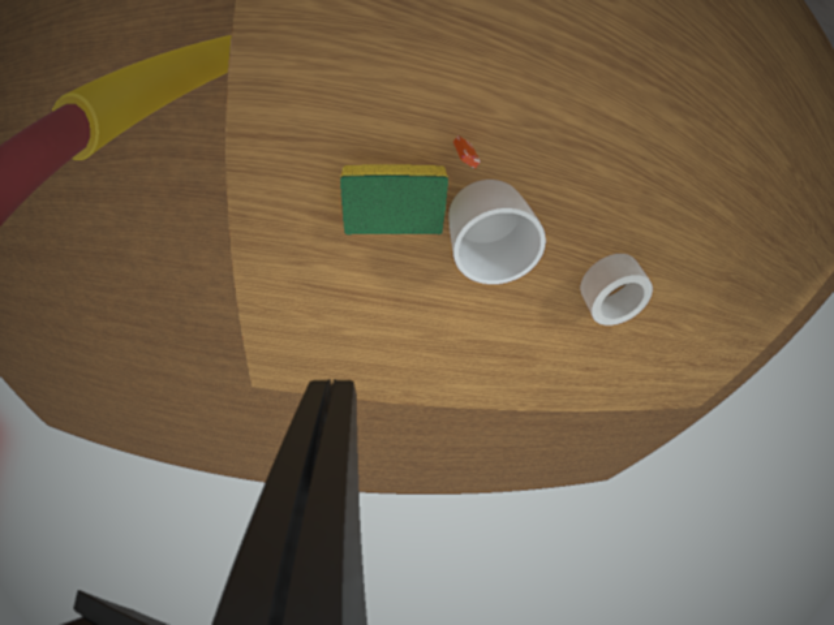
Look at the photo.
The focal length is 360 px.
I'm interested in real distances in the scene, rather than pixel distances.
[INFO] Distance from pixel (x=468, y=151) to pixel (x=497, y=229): 137 mm
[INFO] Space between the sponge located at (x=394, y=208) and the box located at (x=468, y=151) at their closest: 29 mm
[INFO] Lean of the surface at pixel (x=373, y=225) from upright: 90°
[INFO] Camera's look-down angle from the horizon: 43°
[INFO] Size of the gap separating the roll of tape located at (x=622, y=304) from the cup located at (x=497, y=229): 143 mm
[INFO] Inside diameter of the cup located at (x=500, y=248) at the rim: 90 mm
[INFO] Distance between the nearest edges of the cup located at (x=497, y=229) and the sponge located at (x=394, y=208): 8 mm
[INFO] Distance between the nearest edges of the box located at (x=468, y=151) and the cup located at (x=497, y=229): 39 mm
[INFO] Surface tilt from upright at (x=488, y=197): 3°
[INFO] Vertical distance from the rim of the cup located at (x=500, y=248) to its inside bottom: 68 mm
